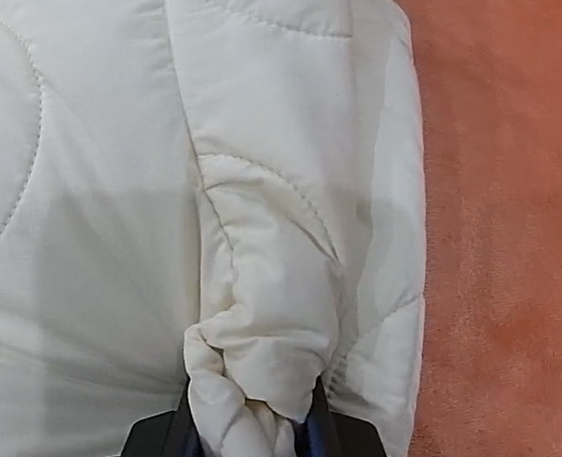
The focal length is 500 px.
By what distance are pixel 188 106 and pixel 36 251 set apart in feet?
0.146

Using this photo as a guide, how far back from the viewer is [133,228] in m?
0.099

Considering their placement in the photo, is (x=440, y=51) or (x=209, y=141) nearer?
(x=209, y=141)

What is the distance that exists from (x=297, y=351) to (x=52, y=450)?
59 mm

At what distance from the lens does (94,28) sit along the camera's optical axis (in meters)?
0.102

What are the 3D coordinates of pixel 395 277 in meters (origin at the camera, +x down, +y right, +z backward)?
(0.012, 0.028, -0.116)

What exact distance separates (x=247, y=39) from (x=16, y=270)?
0.071m

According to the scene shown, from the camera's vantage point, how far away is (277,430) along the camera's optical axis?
0.295 feet

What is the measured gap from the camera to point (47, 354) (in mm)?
95

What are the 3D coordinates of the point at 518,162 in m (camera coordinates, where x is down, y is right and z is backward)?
(-0.024, 0.085, -0.161)

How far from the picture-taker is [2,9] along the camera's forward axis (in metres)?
0.106

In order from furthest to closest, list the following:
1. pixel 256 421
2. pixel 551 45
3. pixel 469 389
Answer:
pixel 551 45, pixel 469 389, pixel 256 421

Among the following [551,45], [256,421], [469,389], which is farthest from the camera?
[551,45]

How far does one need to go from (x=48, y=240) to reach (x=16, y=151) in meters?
0.022

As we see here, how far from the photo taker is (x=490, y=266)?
14.9cm

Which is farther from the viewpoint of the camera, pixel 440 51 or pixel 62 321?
pixel 440 51

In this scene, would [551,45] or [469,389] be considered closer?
[469,389]

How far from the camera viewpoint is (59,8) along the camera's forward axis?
10.4 centimetres

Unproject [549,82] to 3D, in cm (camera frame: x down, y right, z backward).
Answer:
(-5.9, 10.8, -17.1)

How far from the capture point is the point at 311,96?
4.09 inches

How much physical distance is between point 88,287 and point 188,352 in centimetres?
2.5

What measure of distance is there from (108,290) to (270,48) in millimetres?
62

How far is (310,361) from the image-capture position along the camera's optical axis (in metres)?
0.094
